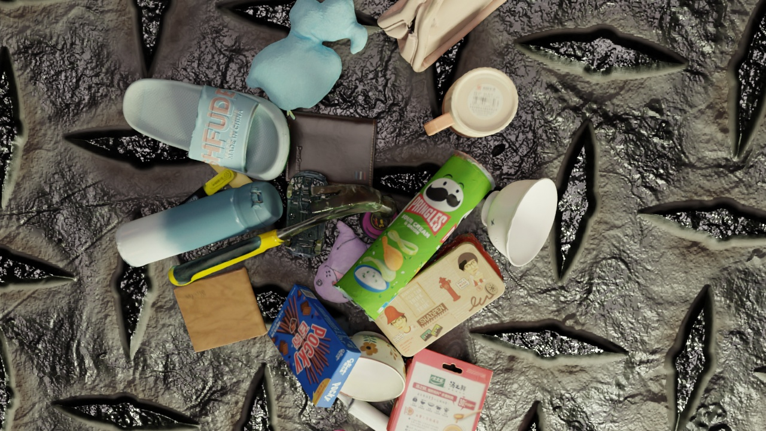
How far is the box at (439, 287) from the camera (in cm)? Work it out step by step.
Edge pixels: (387, 338), (490, 256)
True span parallel to the image plane ≈ 17.7 cm
Apparent span = √((490 - 387)² + (338 - 256)²) = 132 px
Focal length ≈ 550 px
Distance from the camera = focal length · true span / apparent span = 550 · 17.7 / 132 = 73.8 cm
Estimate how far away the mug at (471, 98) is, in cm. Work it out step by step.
Edge pixels: (424, 124), (508, 124)
True span parallel to the image plane ≈ 10.5 cm
Apparent span = 508 - 424 = 84 px
Distance from the camera = focal length · true span / apparent span = 550 · 10.5 / 84 = 68.8 cm
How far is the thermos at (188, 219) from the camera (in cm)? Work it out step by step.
Edge pixels: (117, 250), (281, 198)
True span parallel to the image plane ≈ 22.9 cm
Apparent span = √((281 - 117)² + (250 - 198)²) = 172 px
Distance from the camera = focal length · true span / apparent span = 550 · 22.9 / 172 = 73.2 cm
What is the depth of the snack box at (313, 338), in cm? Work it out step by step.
Edge pixels: (294, 285), (329, 407)
True span parallel to the image plane ≈ 16.7 cm
Apparent span = √((329 - 294)² + (407 - 285)²) = 127 px
Distance from the camera = focal length · true span / apparent span = 550 · 16.7 / 127 = 72.3 cm
